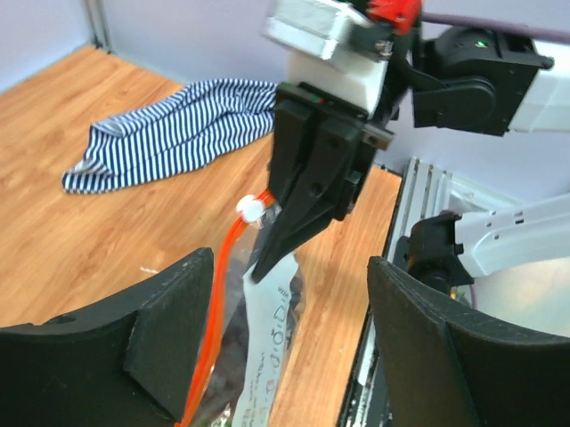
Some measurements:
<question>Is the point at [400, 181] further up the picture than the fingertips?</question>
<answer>Yes</answer>
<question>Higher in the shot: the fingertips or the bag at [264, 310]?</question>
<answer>The fingertips</answer>
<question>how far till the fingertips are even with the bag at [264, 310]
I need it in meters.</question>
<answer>~0.029 meters</answer>
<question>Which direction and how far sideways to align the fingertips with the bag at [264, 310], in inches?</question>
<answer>Left 0.8 inches</answer>
